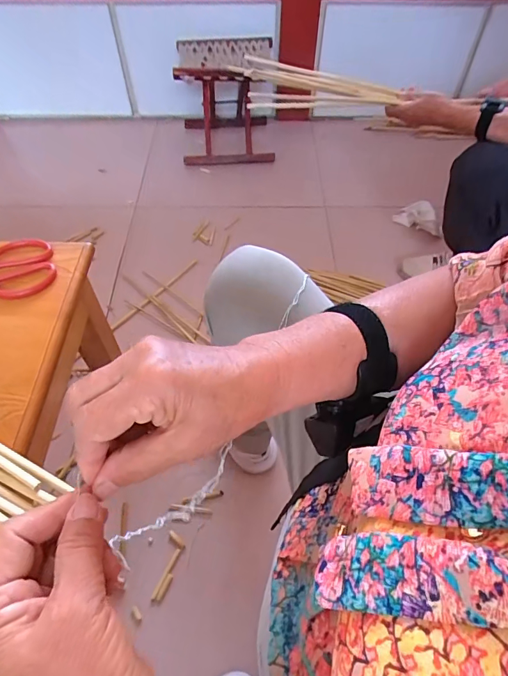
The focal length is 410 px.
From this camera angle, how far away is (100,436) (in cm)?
20.6

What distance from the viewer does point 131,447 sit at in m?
0.22

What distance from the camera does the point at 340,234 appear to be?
136.1 centimetres

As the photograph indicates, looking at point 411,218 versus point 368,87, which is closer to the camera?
point 368,87

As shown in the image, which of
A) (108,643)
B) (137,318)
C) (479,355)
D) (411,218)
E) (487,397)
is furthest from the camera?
(411,218)

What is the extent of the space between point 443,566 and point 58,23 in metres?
1.87

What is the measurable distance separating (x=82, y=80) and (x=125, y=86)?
0.17 meters

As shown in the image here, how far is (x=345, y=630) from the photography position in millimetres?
187

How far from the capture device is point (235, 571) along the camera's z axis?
77.1 cm

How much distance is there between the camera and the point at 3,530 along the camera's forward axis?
7.77 inches

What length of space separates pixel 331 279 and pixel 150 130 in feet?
3.41

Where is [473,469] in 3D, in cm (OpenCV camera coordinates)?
(9.1, 5.5, 17.2)

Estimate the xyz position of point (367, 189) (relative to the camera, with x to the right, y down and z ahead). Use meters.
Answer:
(0.444, -0.581, 1.618)

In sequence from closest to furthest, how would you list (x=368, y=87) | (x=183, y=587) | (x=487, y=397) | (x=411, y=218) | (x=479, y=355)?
(x=487, y=397) → (x=479, y=355) → (x=183, y=587) → (x=368, y=87) → (x=411, y=218)

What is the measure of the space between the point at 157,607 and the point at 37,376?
1.621 ft

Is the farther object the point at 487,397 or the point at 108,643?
the point at 487,397

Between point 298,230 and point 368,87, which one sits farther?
point 298,230

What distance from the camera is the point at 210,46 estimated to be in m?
1.36

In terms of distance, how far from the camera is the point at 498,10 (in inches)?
53.51

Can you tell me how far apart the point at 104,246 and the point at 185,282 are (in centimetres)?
28.8

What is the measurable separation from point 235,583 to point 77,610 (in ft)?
2.22

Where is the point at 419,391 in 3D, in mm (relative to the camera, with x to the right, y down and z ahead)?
(95, 31, 239)

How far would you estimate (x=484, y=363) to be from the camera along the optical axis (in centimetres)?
21.4
